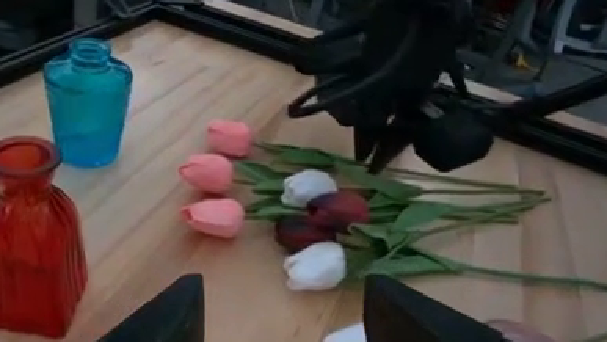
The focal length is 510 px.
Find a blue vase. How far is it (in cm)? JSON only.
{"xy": [87, 76], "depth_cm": 39.8}
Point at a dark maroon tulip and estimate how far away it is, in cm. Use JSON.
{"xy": [338, 209], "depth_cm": 37.9}
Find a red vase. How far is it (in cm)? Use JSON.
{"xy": [30, 254], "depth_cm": 27.4}
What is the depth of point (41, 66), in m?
0.566
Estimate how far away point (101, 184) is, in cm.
42.5
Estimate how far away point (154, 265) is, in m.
0.366
